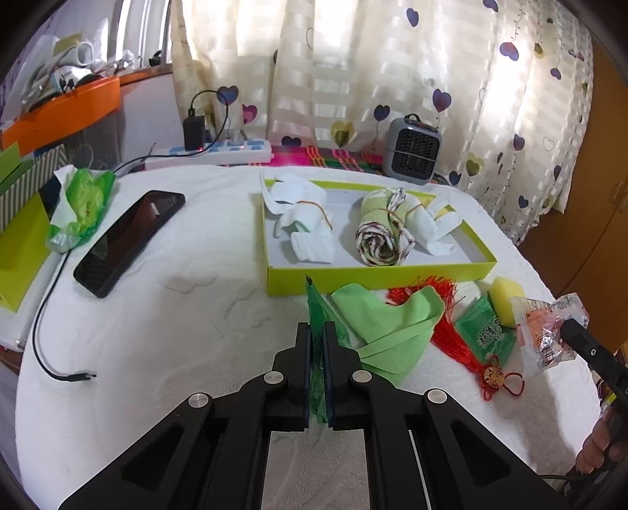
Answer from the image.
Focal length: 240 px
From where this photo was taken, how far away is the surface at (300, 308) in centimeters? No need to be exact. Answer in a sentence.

Looking through the camera, the surface at (300, 308) is about 20 cm away.

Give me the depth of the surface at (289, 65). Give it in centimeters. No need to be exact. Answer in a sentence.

The surface at (289, 65) sits 35 cm from the camera.

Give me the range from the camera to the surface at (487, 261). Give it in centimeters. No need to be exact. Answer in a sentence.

From the lens, the surface at (487, 261) is about 26 cm away.

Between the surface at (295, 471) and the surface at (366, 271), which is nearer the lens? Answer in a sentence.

In the depth comparison of the surface at (366, 271) and the surface at (295, 471), the closer one is the surface at (295, 471).

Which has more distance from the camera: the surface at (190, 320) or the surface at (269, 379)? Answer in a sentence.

Depth comparison of the surface at (269, 379) and the surface at (190, 320): the farther is the surface at (190, 320).

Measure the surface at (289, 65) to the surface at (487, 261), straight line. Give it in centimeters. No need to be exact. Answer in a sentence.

Measured in 3D, the distance from the surface at (289, 65) to the surface at (487, 261) is 49 cm.

